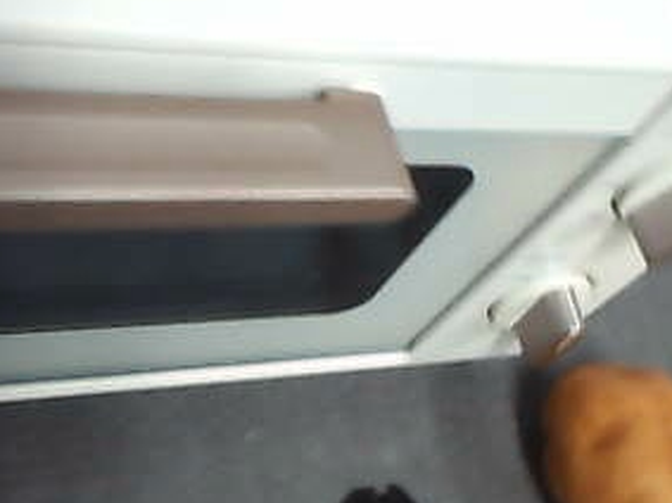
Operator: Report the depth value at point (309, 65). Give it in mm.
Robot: 220
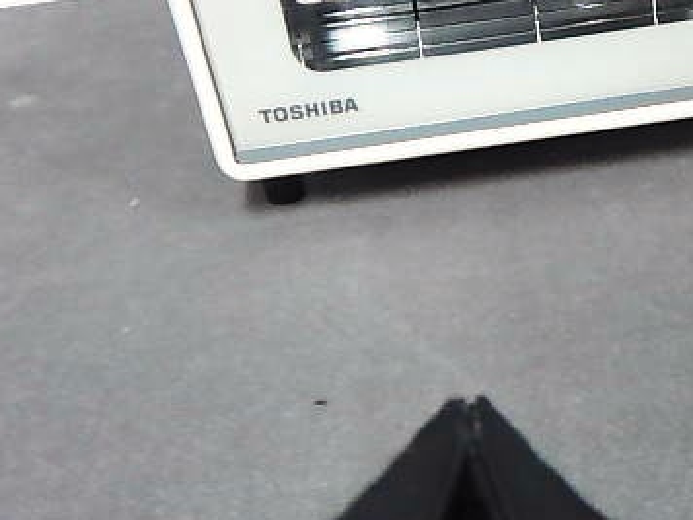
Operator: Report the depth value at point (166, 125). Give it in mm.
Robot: 533
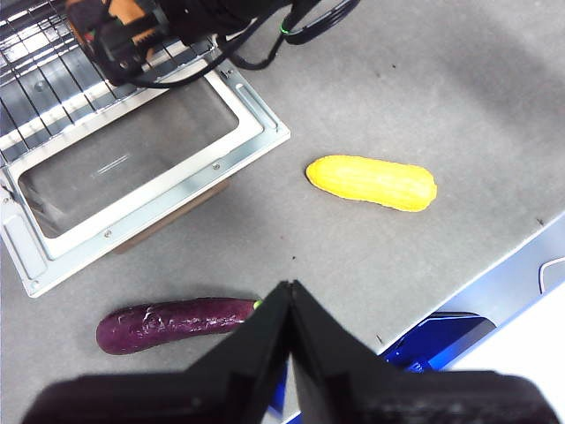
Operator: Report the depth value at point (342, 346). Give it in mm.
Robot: 87
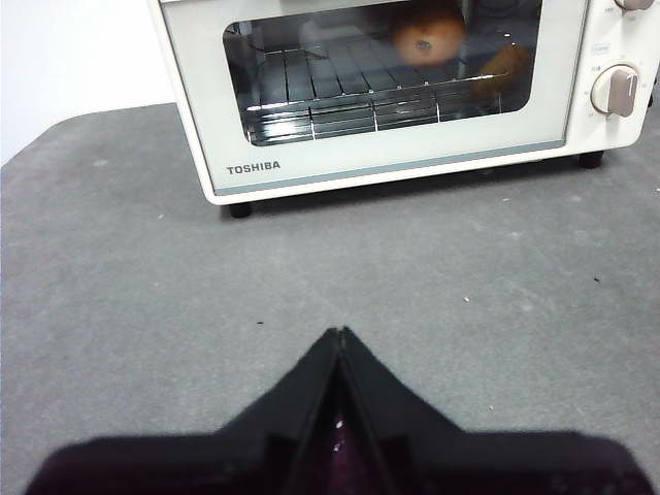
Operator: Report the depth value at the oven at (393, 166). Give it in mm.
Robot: 389
